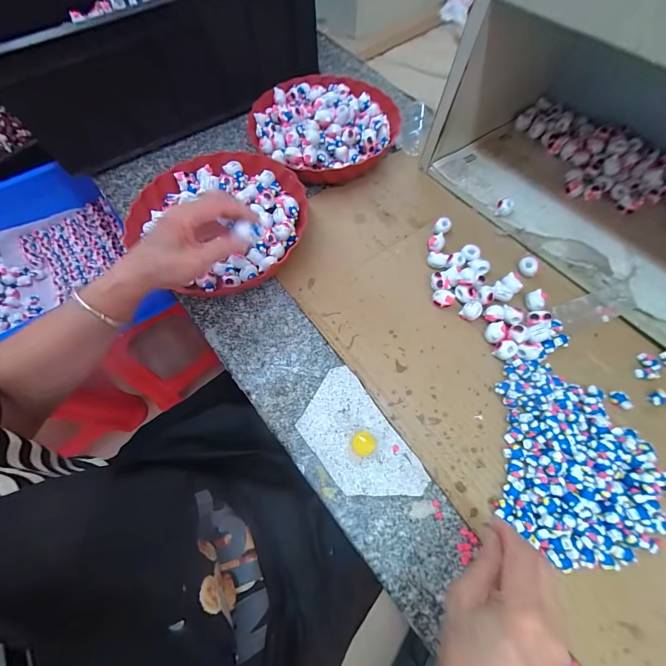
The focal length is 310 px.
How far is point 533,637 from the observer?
7.56 inches

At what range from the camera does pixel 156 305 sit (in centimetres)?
66.9

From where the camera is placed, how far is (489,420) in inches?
13.66

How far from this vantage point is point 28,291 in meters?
0.696

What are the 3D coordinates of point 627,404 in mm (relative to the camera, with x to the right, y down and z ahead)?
(333, 81, 346)

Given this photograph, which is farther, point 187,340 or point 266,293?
point 187,340

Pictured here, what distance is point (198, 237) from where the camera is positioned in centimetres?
30.5

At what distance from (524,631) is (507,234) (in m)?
0.437

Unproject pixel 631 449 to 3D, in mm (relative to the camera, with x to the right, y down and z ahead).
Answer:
(314, 122, 321)

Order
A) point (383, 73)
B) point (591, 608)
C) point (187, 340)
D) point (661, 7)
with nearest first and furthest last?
point (591, 608), point (661, 7), point (383, 73), point (187, 340)

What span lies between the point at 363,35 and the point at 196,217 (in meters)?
0.679

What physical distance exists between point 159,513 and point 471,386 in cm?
33.6

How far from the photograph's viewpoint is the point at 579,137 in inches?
19.66

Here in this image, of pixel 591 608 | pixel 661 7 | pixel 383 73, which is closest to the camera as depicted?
pixel 591 608

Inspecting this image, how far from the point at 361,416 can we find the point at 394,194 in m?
0.351

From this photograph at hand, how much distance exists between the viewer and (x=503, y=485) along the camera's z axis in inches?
12.45

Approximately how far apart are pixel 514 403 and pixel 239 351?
1.093 ft

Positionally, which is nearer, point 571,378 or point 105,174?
point 571,378

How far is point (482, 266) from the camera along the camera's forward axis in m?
0.408

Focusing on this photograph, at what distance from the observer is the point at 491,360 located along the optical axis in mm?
375

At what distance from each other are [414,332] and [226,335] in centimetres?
24.4

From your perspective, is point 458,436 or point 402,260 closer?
point 458,436

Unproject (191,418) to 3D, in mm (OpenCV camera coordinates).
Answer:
(-210, 127, 455)
